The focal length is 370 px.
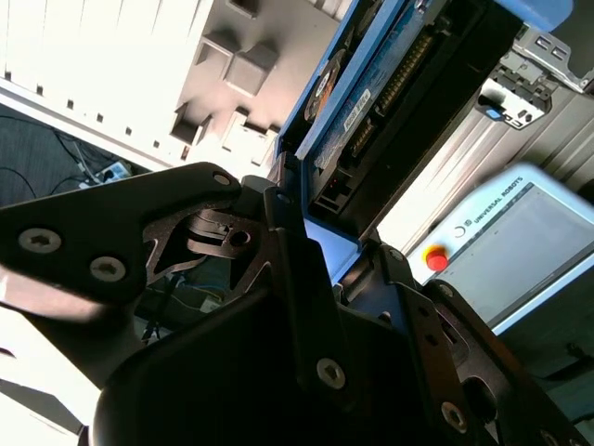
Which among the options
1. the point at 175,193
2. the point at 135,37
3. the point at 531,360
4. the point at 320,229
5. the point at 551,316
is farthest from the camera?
the point at 531,360

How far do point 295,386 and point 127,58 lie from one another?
490 mm

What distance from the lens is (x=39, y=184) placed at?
4.873 feet

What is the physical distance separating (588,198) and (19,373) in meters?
0.632

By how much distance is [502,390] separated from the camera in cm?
9.6

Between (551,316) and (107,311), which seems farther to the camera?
(551,316)

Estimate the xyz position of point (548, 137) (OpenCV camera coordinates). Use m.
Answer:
(0.326, -0.109, 0.470)

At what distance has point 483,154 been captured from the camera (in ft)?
1.602

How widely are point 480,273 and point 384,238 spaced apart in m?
0.154

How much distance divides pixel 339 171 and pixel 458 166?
1.400 feet

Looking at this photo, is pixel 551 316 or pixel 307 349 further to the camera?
pixel 551 316

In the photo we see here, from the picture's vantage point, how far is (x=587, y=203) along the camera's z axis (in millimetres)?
481

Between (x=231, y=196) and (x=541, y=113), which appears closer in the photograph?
(x=231, y=196)

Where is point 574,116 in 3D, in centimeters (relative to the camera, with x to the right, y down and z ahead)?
(34.9, -13.0, 45.4)

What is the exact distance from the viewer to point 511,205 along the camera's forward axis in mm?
490

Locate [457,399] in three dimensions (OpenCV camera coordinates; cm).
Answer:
(3.5, 3.8, 7.8)

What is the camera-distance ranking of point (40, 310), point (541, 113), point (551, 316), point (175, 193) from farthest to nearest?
point (551, 316), point (541, 113), point (175, 193), point (40, 310)

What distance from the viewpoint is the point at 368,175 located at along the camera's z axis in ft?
0.425

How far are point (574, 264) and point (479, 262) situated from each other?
13.8 centimetres

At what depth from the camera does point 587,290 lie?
162.5 cm

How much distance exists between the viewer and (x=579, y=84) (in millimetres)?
280

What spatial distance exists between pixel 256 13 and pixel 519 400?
424 millimetres

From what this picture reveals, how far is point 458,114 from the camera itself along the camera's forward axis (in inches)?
4.60
